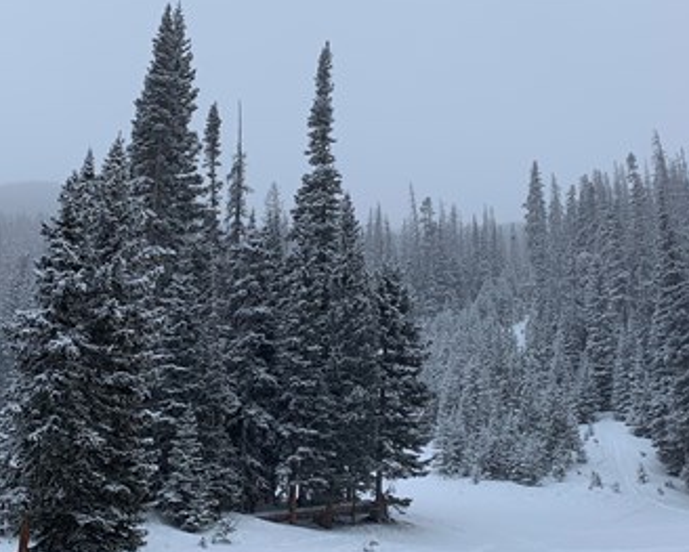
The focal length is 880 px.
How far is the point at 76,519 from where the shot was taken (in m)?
18.1

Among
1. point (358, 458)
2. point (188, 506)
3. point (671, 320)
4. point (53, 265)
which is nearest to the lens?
point (53, 265)

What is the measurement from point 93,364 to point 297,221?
73.5ft

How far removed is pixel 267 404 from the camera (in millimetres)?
37608

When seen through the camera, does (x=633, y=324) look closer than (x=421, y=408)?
No

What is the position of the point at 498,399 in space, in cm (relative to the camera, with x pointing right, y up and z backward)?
(1112, -890, -6342)

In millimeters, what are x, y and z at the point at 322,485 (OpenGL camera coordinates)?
(-837, -8551, -37011)

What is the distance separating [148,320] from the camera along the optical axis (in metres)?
20.1

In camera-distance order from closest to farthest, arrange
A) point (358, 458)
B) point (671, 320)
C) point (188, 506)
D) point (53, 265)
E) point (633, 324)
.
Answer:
1. point (53, 265)
2. point (188, 506)
3. point (358, 458)
4. point (671, 320)
5. point (633, 324)

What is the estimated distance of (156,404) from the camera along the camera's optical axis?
104 feet

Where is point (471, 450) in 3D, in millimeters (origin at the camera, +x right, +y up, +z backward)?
(8315, -11324, -57813)

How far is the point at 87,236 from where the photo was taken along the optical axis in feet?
63.1

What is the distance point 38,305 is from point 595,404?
5735 cm

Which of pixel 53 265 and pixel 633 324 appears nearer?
pixel 53 265

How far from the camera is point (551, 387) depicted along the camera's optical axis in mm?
60019

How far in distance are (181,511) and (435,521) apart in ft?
46.8

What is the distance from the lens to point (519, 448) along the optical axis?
55.2 m

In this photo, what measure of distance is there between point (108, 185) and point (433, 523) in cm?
2435

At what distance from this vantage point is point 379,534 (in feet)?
118

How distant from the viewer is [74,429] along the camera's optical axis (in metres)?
18.1

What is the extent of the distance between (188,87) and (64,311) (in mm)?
21838

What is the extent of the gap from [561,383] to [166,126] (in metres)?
44.4

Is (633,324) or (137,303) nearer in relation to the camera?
(137,303)
